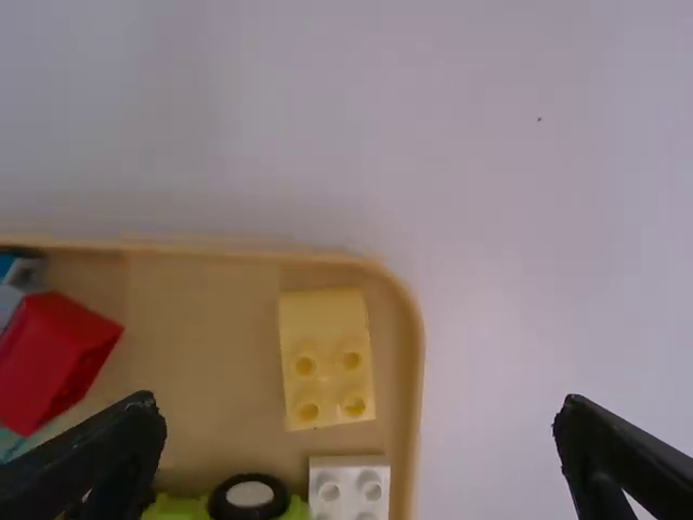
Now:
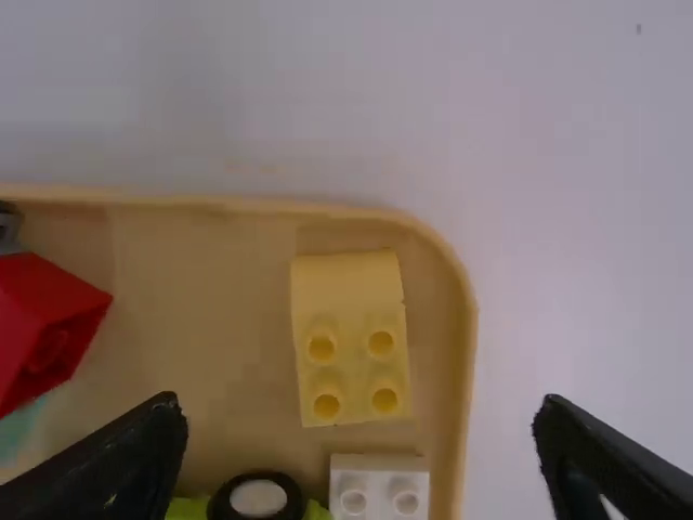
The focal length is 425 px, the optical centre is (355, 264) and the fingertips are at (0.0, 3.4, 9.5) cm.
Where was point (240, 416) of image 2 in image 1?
[233, 428]
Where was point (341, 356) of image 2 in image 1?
[320, 373]
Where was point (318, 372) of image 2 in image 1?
[302, 385]
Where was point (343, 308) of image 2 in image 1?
[321, 334]
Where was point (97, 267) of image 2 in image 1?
[111, 303]
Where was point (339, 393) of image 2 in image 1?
[318, 402]
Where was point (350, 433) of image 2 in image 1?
[325, 439]
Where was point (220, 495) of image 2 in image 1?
[217, 494]
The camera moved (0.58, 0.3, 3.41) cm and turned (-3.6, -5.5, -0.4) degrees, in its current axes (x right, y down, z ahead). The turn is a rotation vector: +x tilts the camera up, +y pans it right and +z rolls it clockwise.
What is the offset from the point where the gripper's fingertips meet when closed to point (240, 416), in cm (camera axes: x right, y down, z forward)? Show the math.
In image 1: (233, 428)
Lens distortion: small
Corrected for the turn = (233, 428) rotated by (3.6, 5.5, 0.4) degrees = (277, 394)
Disparity in x = 277 − 240 = 37 px
Pixels from centre = 277 − 355 = -78 px
Depth = (focal length × move right − pixels from centre × move ahead) ÷ disparity = (425 × 0.58 − (-78) × 3.41) ÷ 37 = (246.5 − (-265.98)) ÷ 37 = 512.48 ÷ 37 = 13.9 cm
Right of the camera = (x − centre x) × depth ÷ focal length = (240 − 355) × 13.9 ÷ 425 = -3.8 cm
Down from the camera = (y − centre y) × depth ÷ focal length = (416 − 264) × 13.9 ÷ 425 = 5.0 cm
Offset = (right, down, depth) − fingertips = (-3.8, 5.0, 13.9) − (0.0, 3.4, 9.5) = (-3.8, 1.6, 4.4) cm
Would closing now pinch that exact spot? no
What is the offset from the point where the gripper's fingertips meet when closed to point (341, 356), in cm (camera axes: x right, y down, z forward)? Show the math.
In image 1: (320, 373)
Lens distortion: small
Corrected for the turn = (320, 373) rotated by (3.6, 5.5, 0.4) degrees = (360, 345)
Disparity in x = 360 − 341 = 19 px
Pixels from centre = 360 − 355 = 5 px
Depth = (focal length × move right − pixels from centre × move ahead) ÷ disparity = (425 × 0.58 − 5 × 3.41) ÷ 19 = (246.5 − 17.05) ÷ 19 = 229.45 ÷ 19 = 12.1 cm
Right of the camera = (x − centre x) × depth ÷ focal length = (341 − 355) × 12.1 ÷ 425 = -0.4 cm
Down from the camera = (y − centre y) × depth ÷ focal length = (356 − 264) × 12.1 ÷ 425 = 2.6 cm
Offset = (right, down, depth) − fingertips = (-0.4, 2.6, 12.1) − (0.0, 3.4, 9.5) = (-0.4, -0.8, 2.6) cm
Would closing now pinch that exact spot? no
